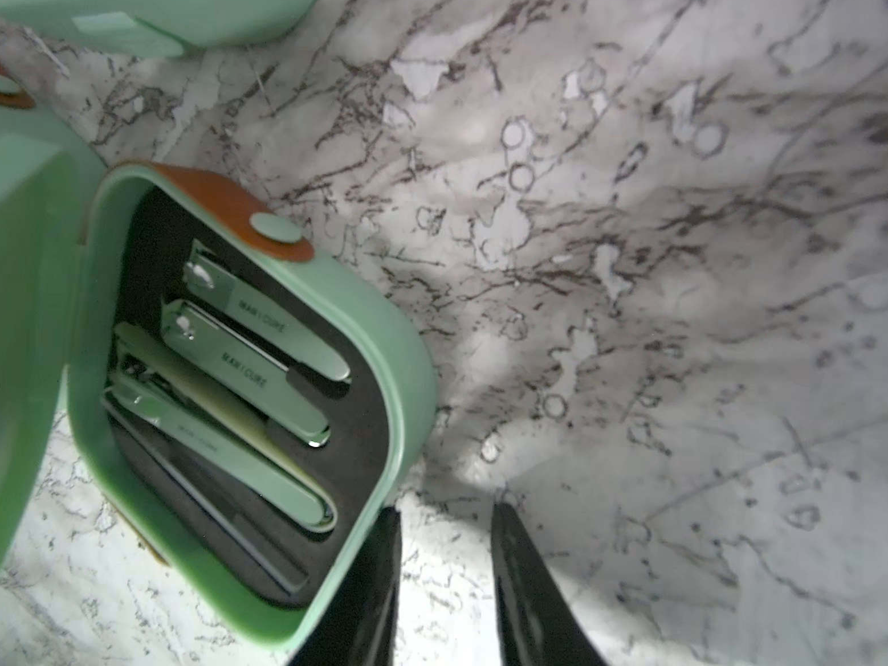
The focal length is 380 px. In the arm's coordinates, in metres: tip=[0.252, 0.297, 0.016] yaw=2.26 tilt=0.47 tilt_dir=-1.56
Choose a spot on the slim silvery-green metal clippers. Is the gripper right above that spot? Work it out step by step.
Slim silvery-green metal clippers: at (276, 325)
Spot straight below the gripper: (461, 517)
Gap right in the picture ≈ -0.041 m
Gap up in the picture ≈ 0.048 m
Picture right, in the arm's axes = (cos(yaw), sin(yaw)) = (cos(2.26), sin(2.26)) = (-0.636, 0.772)
Picture up, in the arm's axes = (-sin(yaw), cos(yaw)) = (-0.772, -0.636)
Move = gap right × picture right + gap up × picture up = -0.041 × (-0.636, 0.772) + 0.048 × (-0.772, -0.636) = (-0.011, -0.062) m
New position = tip + move = (0.252, 0.297) + (-0.011, -0.062) = (0.241, 0.235) m
Length of the move = √((-0.011)² + (-0.062)²) = 0.063 m
Lined up (within 0.02 m)? 0.063 ≥ 0.02, so no
